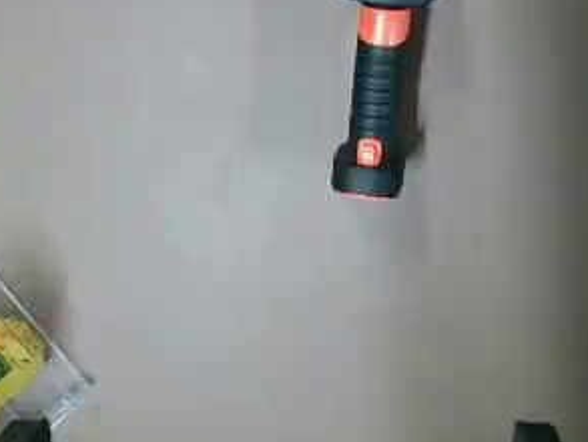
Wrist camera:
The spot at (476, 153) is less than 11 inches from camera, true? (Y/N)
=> N
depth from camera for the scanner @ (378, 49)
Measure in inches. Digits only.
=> 18.9
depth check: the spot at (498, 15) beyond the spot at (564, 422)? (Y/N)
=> N
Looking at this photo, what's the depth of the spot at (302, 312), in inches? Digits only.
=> 24.3
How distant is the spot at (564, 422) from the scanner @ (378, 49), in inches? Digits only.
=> 13.4
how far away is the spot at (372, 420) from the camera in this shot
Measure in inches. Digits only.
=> 25.2
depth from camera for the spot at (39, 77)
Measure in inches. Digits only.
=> 23.2
